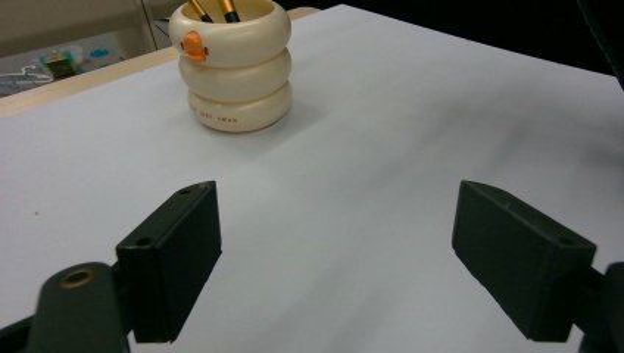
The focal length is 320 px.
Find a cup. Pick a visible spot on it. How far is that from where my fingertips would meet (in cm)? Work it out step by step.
Where the fingertips would meet: at (341, 194), depth ≈ 11.2 cm
Cup: at (234, 62), depth ≈ 24.9 cm
Forward = object depth - fingertip depth = 24.9 - 11.2 = 13.7 cm
Right of the fingertips ≈ -7.0 cm
Down from the fingertips ≈ -9.6 cm
Straight-line distance = sqrt(forward^2 + right^2 + down^2) = sqrt(13.7^2 + (-7.0)^2 + (-9.6)^2) = 18.1 cm
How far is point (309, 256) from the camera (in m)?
0.210
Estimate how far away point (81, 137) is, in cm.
29.8
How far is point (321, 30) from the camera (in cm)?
50.8
